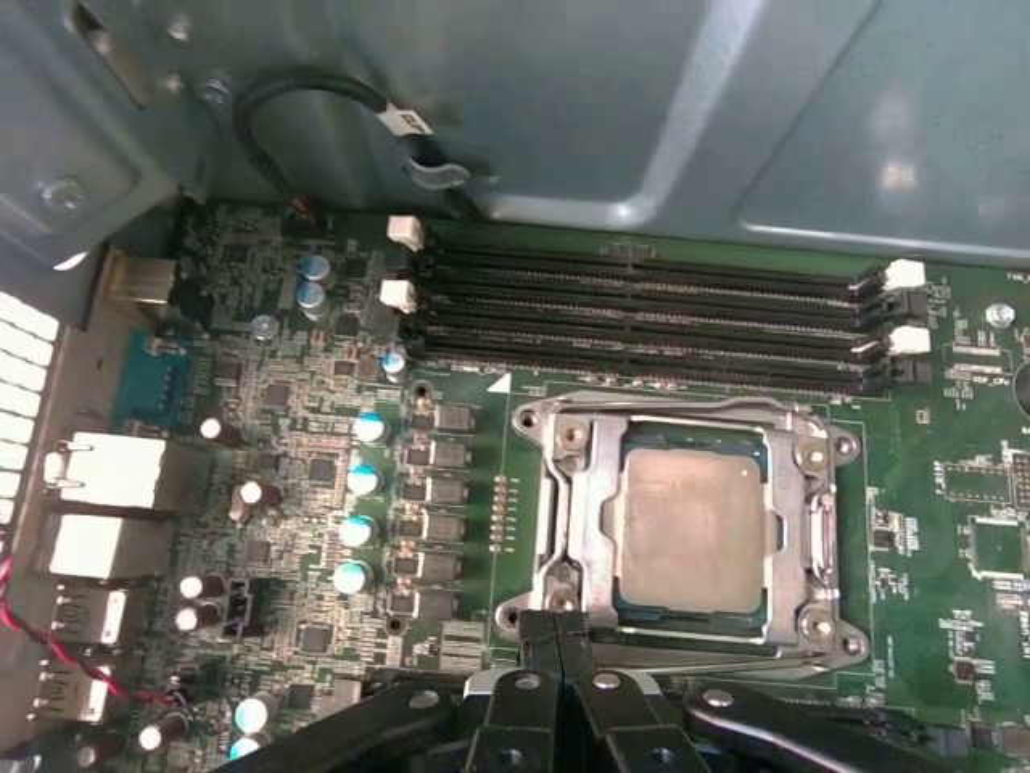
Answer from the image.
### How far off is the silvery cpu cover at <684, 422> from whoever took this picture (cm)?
The depth is 18.4 cm.

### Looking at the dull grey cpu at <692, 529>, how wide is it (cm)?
Maybe 4.0 cm.

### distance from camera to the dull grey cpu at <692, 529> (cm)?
Its depth is about 17.4 cm.

